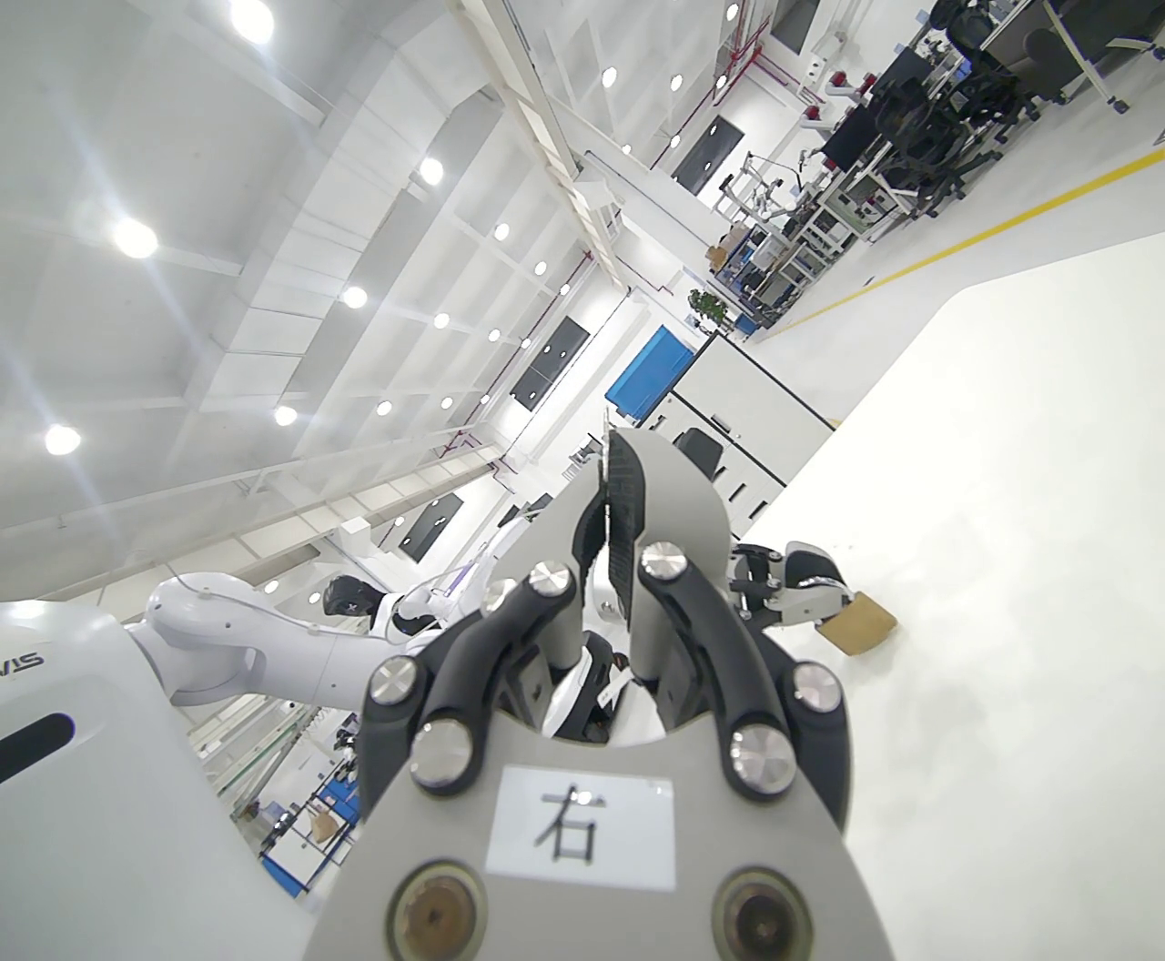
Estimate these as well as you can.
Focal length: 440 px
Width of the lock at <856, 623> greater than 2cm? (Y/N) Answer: Y
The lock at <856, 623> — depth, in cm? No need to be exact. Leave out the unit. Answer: 32
